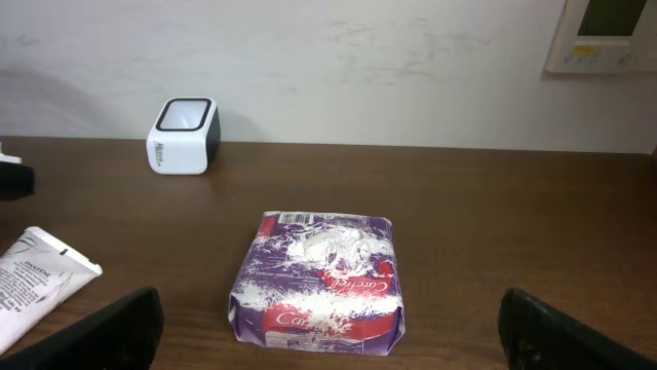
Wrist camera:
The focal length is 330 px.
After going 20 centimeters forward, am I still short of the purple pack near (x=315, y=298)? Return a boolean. False
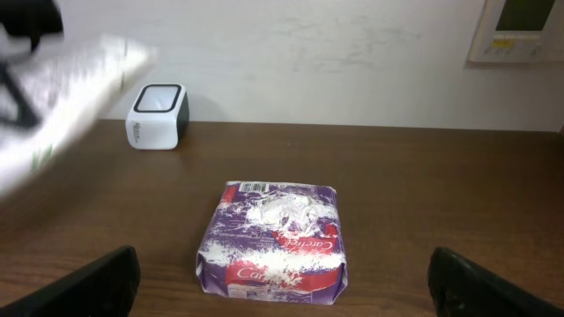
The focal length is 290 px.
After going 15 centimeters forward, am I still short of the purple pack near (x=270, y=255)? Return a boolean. False
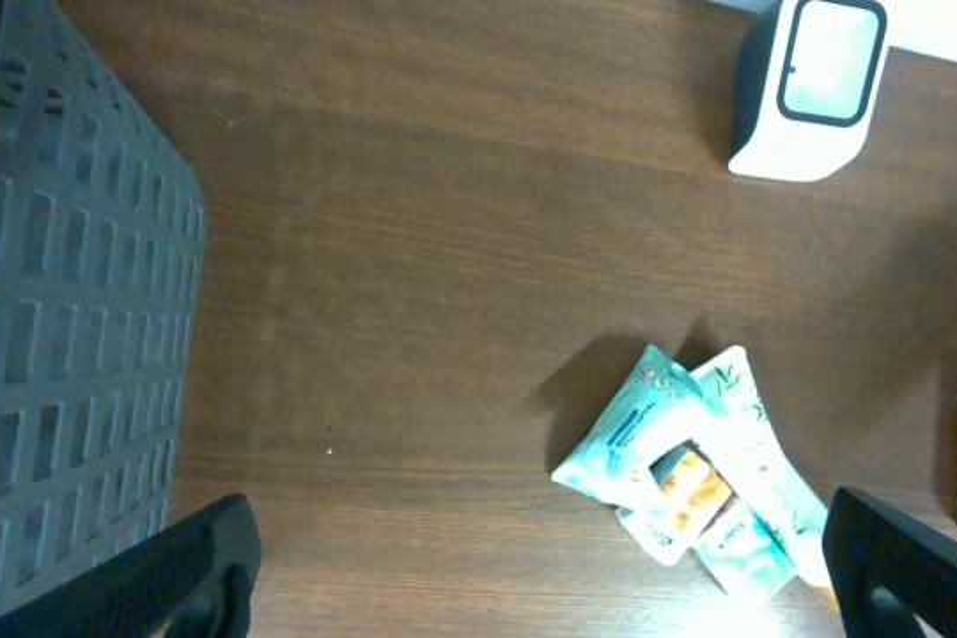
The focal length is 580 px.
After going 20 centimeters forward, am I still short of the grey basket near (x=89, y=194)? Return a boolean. False
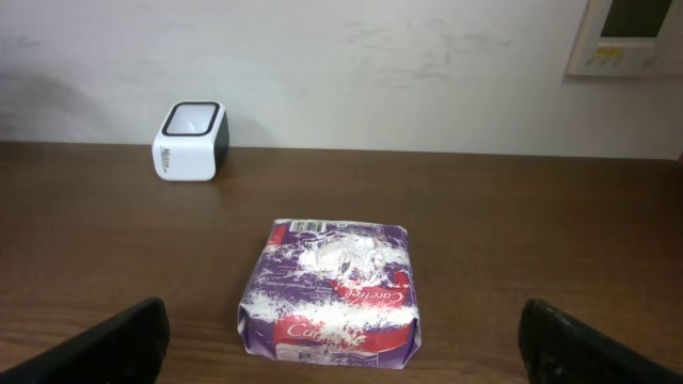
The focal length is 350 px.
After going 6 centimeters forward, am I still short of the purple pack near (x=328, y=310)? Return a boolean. True
